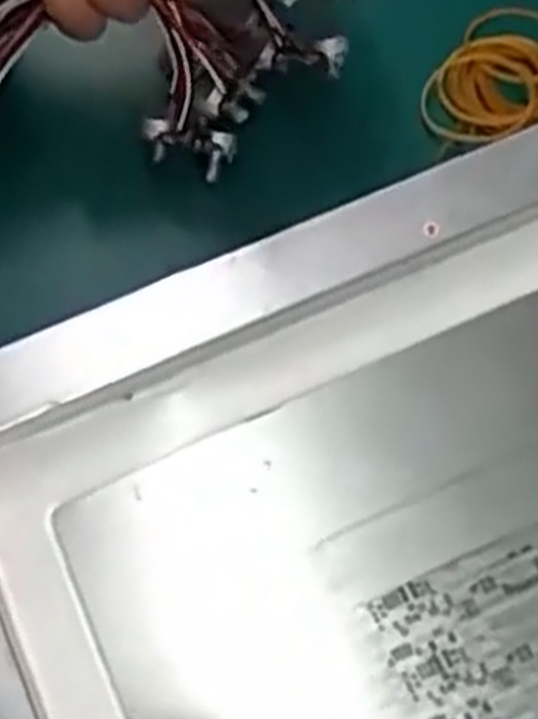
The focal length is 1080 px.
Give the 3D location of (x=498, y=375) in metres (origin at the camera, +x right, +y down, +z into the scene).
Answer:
(0.086, 0.006, 0.417)

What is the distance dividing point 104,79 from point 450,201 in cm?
14.5

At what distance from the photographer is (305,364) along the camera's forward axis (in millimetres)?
405

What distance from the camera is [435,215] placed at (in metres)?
0.411

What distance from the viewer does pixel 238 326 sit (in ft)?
1.290

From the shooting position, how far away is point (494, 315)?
16.73 inches

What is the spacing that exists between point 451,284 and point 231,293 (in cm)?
8.7

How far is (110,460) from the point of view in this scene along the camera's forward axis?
391 mm

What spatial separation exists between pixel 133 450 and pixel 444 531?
0.115 metres

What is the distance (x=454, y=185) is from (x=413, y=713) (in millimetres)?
191

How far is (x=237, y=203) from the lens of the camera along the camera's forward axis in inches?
16.63

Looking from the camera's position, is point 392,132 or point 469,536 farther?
point 392,132

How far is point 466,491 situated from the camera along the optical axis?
0.397 metres

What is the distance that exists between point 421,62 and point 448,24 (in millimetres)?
24

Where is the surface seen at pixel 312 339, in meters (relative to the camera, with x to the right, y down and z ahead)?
(0.016, -0.007, 0.403)

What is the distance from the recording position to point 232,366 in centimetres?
39.9

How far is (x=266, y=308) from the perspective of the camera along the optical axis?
393 mm

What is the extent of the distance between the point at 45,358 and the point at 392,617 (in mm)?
153

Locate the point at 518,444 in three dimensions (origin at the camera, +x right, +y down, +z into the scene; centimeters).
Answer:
(9.0, 3.1, 40.3)
